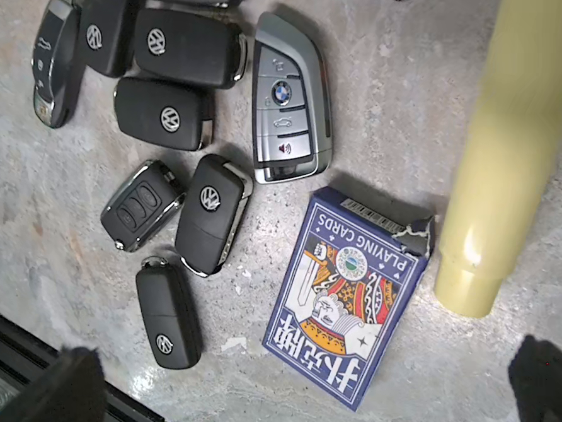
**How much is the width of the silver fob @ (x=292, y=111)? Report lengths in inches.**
Approximately 1.5 in.

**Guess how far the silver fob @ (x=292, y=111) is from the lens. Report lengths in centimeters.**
Approximately 20.8 cm.

